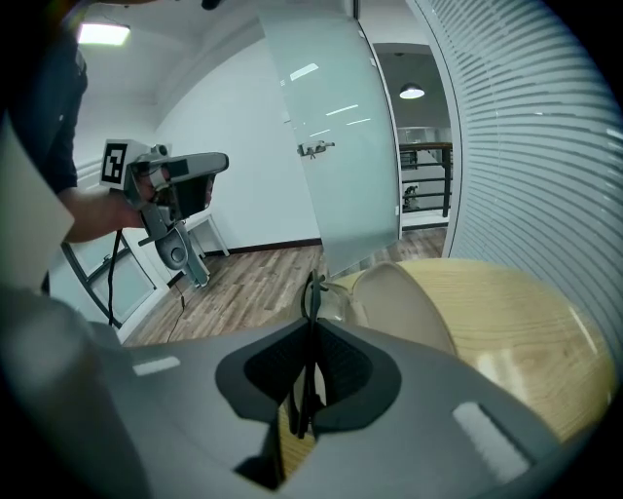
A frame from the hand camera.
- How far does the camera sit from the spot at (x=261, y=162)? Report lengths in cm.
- About 143.5 centimetres.
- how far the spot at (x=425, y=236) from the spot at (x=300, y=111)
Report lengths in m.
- About 1.758 metres.
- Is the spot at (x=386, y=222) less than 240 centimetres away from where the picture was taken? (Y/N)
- Y.
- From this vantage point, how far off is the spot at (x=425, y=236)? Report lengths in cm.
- About 149.0 centimetres.
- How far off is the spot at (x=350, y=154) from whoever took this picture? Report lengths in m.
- About 0.956 metres.
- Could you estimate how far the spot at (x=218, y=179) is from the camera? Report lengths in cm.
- About 162.3 centimetres.
